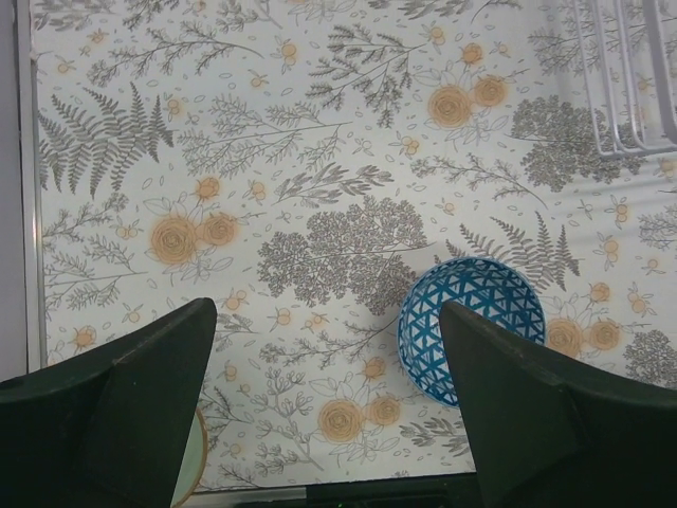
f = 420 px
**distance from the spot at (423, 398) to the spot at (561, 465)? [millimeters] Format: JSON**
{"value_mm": 319}

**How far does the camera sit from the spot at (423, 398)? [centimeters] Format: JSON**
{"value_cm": 37.4}

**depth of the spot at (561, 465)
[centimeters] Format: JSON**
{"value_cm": 7.2}

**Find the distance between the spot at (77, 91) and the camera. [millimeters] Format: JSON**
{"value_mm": 376}

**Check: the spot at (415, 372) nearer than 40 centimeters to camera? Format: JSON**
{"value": true}

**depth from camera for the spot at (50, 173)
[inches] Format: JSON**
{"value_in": 14.7}

